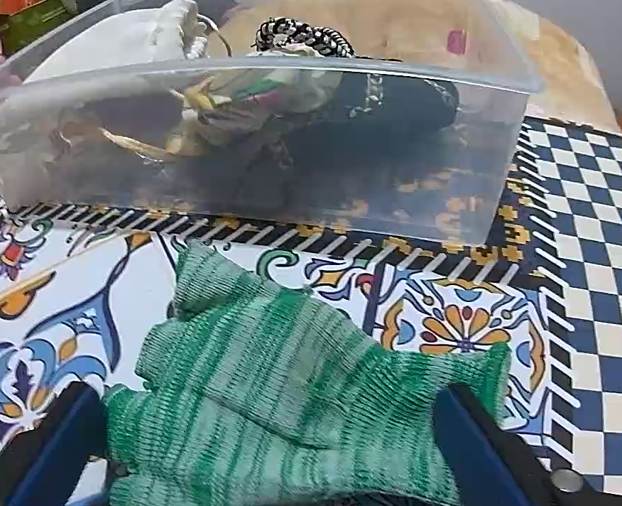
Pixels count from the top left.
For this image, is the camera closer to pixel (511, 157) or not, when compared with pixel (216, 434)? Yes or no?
no
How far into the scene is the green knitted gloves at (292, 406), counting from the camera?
10.5 cm
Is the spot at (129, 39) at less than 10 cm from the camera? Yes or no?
no
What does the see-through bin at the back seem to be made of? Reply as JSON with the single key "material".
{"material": "plastic"}
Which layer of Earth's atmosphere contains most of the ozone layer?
The stratosphere
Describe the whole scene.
A green striped knitted item lies on a colourful patterned surface, with dark gripper fingers on either side of it. Behind it stands a clear container holding assorted items, including something white and something dark. The surface mixes floral tile-like designs with a blue and white checkered area.
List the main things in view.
Green knitted item, clear bin with assorted items, patterned covering, gripper fingers
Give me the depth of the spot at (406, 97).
12.8 cm
